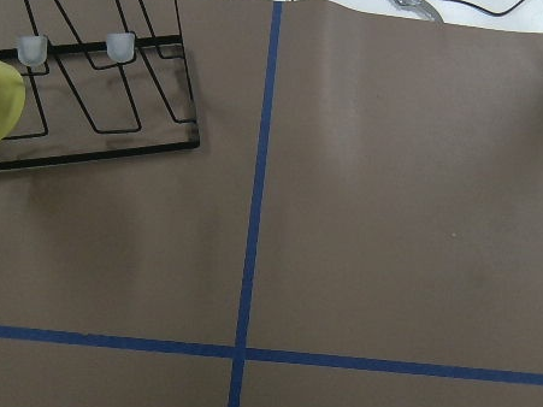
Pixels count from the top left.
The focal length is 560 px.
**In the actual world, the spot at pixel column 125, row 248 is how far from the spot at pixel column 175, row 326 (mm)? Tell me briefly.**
It comes to 87 millimetres.

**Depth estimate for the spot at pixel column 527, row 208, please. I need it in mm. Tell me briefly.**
About 565 millimetres.

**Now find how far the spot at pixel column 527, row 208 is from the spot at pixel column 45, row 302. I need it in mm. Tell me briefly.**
That's roughly 474 millimetres.

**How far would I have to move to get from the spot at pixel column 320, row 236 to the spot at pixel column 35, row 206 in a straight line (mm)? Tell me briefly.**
Best guess: 270 millimetres.

